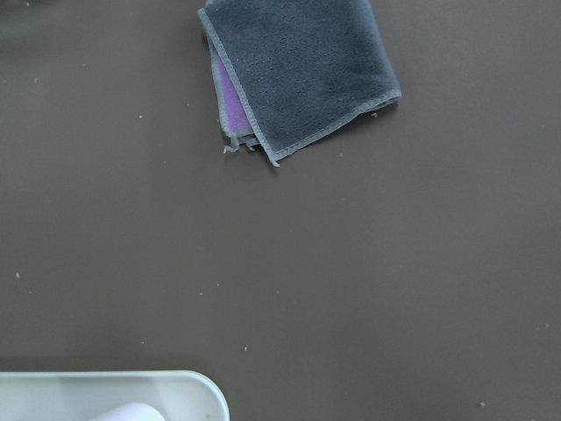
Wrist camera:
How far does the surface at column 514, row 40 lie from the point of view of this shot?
That's 0.281 metres.
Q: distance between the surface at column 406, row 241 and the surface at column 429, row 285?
Just about 0.034 metres.
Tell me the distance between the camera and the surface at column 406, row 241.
The camera is 0.286 metres from the surface at column 406, row 241.
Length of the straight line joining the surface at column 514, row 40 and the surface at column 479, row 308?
approx 0.187 metres
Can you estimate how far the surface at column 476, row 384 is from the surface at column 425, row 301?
About 0.062 metres.
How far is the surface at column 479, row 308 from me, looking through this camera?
The surface at column 479, row 308 sits about 0.273 metres away.
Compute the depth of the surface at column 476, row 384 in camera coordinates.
The camera is 0.270 metres from the surface at column 476, row 384.
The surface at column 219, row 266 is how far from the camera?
Its depth is about 0.312 metres.
